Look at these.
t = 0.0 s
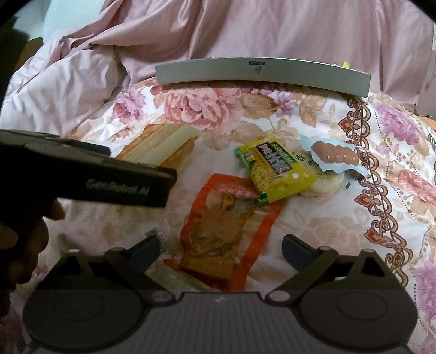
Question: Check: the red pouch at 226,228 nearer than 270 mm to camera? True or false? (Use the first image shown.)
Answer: True.

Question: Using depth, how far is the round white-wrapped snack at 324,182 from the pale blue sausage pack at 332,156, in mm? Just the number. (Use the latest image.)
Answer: 35

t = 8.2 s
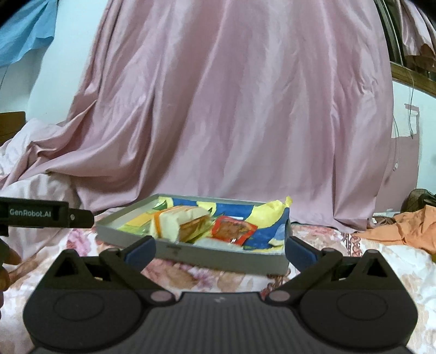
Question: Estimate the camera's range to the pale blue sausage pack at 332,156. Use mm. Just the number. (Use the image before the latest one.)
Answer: 193

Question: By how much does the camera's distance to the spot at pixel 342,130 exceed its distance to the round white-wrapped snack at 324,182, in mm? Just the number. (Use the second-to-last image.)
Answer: 76

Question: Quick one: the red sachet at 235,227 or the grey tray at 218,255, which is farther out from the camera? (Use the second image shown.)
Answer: red sachet

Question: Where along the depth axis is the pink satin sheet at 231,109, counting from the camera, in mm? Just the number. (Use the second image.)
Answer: 544

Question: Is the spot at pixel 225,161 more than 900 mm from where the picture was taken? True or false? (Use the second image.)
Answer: False.

